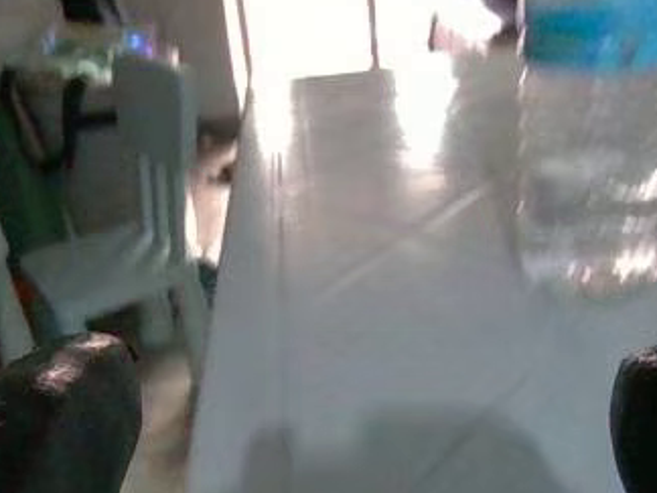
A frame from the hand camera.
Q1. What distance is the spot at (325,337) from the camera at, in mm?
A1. Around 327 millimeters.

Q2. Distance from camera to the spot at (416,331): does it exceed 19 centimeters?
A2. Yes.

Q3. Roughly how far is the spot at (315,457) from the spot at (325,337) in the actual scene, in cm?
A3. About 7.5 centimeters.

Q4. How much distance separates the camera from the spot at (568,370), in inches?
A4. The depth is 11.5 inches.

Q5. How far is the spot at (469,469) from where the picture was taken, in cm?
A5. It's about 24.8 centimeters away.

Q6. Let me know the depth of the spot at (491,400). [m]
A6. Looks like 0.279 meters.

